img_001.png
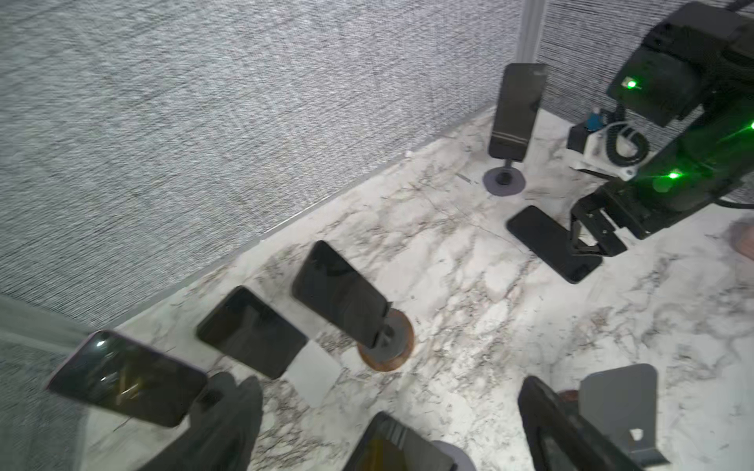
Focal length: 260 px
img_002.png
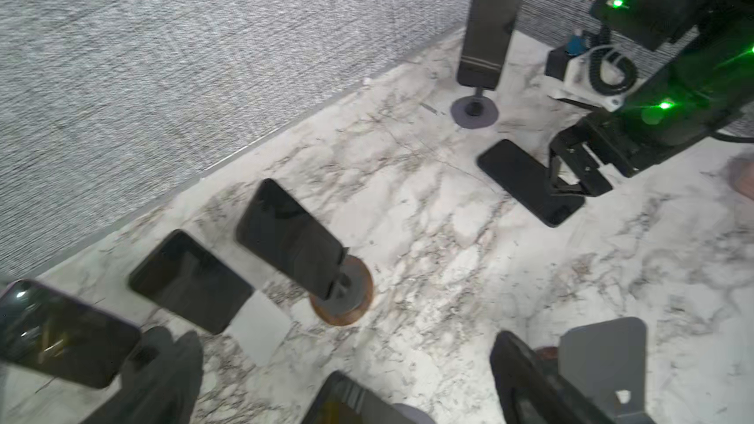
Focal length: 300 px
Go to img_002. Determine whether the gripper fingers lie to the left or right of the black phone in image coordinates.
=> right
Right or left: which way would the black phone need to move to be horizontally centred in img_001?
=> right
